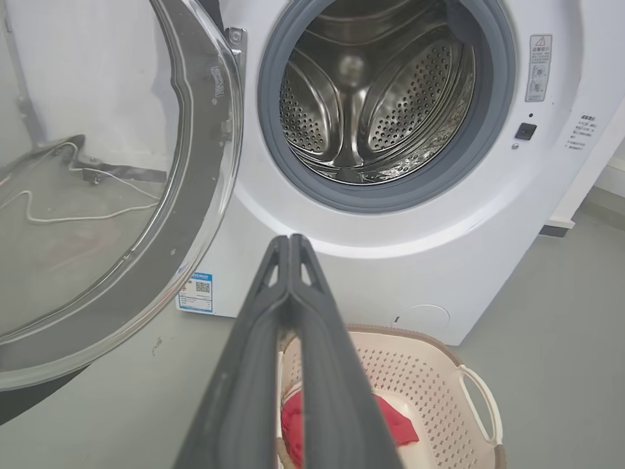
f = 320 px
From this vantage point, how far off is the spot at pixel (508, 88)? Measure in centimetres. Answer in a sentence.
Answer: The spot at pixel (508, 88) has a depth from the camera of 41.8 cm.
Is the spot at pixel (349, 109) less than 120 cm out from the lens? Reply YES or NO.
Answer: YES
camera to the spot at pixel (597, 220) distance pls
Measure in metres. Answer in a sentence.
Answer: In camera coordinates, the spot at pixel (597, 220) has a depth of 1.422 m.
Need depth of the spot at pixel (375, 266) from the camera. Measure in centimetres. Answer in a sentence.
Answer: The spot at pixel (375, 266) is at a depth of 57.2 cm.
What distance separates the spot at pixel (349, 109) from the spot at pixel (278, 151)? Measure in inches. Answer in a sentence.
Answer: Taking depth into account, the spot at pixel (349, 109) and the spot at pixel (278, 151) are 16.0 in apart.
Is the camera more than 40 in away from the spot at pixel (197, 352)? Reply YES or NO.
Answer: NO
